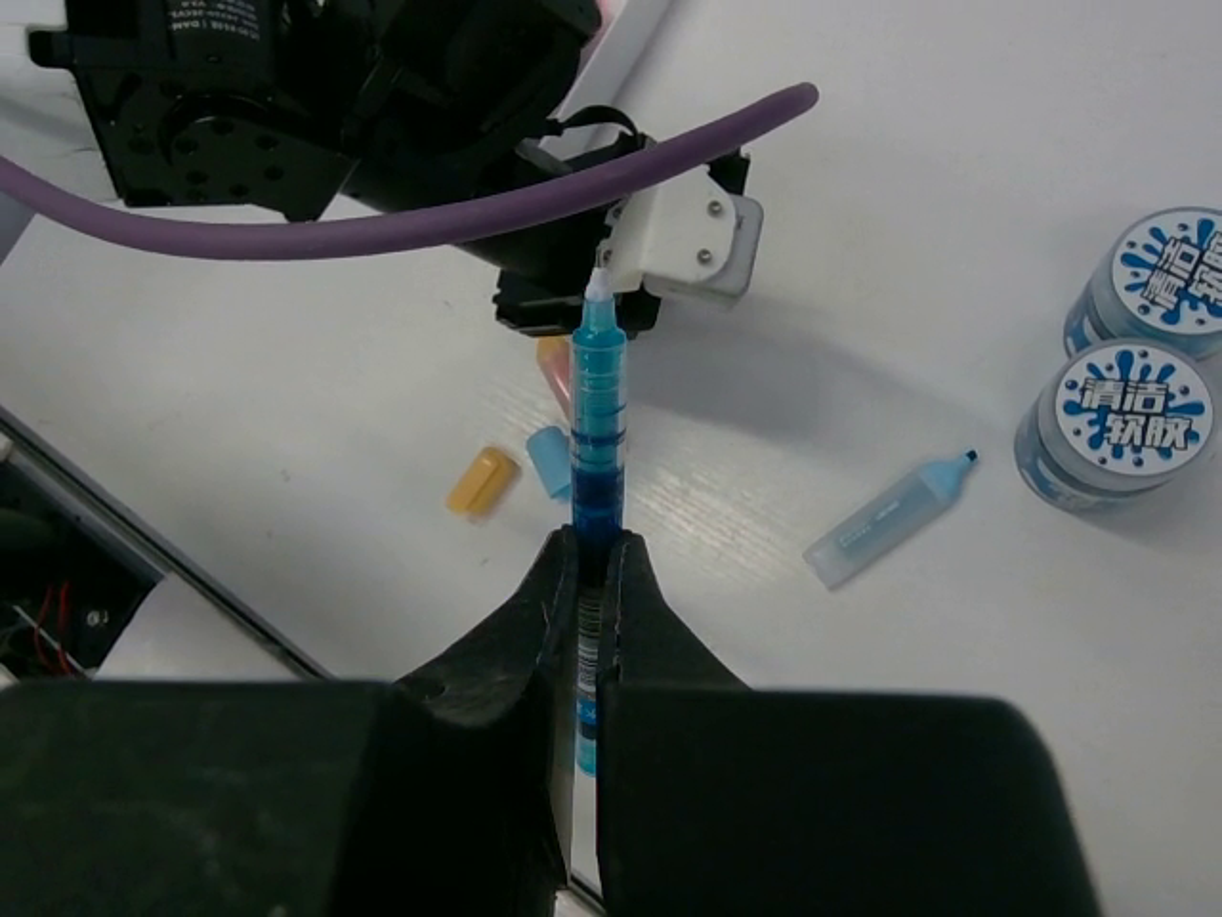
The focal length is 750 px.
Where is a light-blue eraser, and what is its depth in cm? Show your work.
Pixel: (548, 444)
Edge pixels: (548, 426), (548, 495)
Size in the image = 495 − 426 = 69 px
True size ≈ 4.1 cm
Distance = focal length × true size / size in the image = 750 × 4.1 / 69 = 44.6 cm
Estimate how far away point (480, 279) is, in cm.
50.2
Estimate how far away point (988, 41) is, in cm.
44.4
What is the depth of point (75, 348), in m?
0.594
